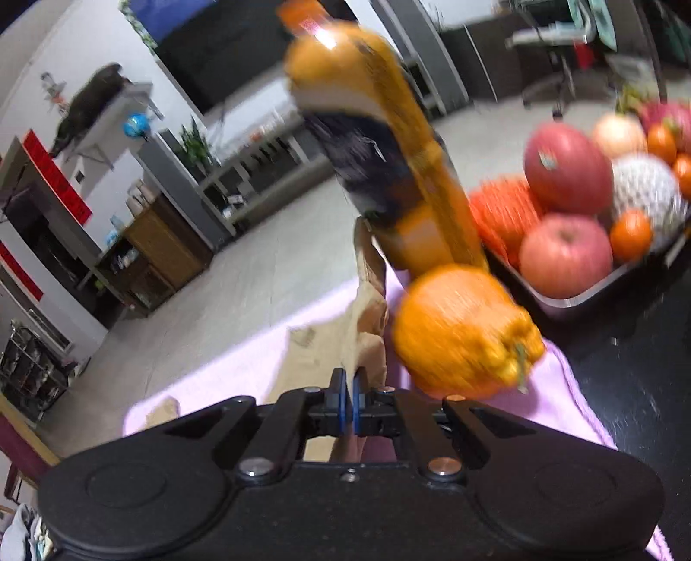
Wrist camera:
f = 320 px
| range offset point column 369, row 228 behind the orange drink bottle @ column 389, row 173 | 4cm |
| the bumpy orange @ column 467, row 332 vs point column 248, row 245 farther | point column 248, row 245 |
| farther from camera (point column 228, row 172 vs point column 465, row 149) | point column 228, row 172 |
| more distant: point column 141, row 372 or point column 102, row 346 | point column 102, row 346 |
| point column 467, row 183 observed depth | 120cm |
| true distance the orange drink bottle @ column 389, row 173 to the bumpy orange @ column 467, row 332 | 12cm |
